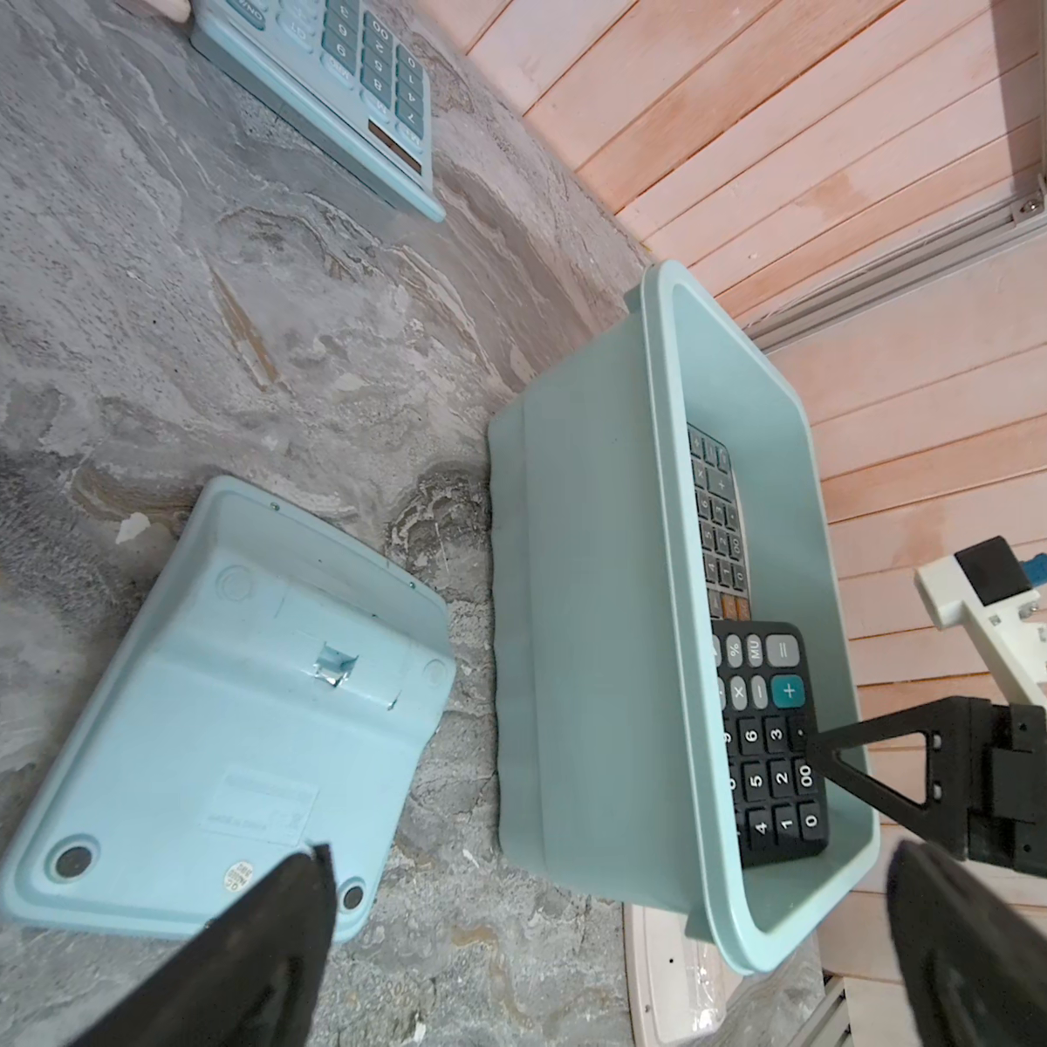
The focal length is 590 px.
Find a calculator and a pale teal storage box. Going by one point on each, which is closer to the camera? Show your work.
Calculator: at (314, 56), depth ≈ 28.7 cm
Pale teal storage box: at (617, 819), depth ≈ 24.0 cm
Compare the depths: 24.0 < 28.7
Closer to the camera: pale teal storage box
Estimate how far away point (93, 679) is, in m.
0.191
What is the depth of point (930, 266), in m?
0.678
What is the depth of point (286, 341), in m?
0.269
